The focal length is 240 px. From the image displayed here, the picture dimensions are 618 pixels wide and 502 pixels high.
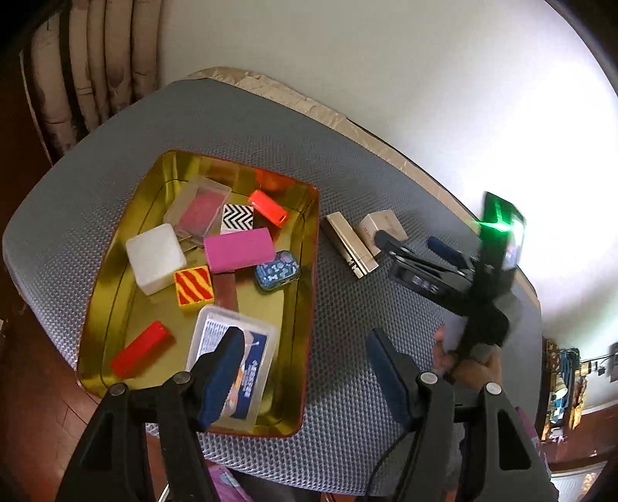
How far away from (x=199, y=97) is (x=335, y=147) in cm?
27.3

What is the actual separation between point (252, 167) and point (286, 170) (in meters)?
0.094

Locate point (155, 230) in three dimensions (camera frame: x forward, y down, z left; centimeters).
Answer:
(18.2, -3.2, 13.5)

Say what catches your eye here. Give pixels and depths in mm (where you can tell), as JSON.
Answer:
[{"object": "clear plastic box", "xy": [257, 367]}, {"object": "pink block", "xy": [239, 248], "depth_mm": 201}, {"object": "squarer beige box", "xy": [389, 221], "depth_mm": 274}, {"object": "flat beige box", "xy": [350, 246], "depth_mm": 269}, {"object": "white block", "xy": [154, 256], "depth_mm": 174}, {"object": "red block", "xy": [141, 349], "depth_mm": 142}]

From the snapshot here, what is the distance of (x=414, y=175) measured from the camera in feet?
1.386

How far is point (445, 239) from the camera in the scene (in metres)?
0.380

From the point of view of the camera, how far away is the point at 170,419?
0.051 m

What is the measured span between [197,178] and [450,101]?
46.1 centimetres

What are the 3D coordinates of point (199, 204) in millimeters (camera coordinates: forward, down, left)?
(217, -62, 106)

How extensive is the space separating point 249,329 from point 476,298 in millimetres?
177

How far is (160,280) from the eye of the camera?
175mm

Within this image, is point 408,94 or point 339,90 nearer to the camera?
point 408,94

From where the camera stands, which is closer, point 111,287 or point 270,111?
point 111,287

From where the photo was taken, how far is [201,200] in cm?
21.9

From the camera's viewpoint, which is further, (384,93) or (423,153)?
(423,153)

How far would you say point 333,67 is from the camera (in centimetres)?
35.2

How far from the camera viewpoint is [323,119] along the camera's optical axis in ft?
1.299

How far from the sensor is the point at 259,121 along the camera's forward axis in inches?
13.29
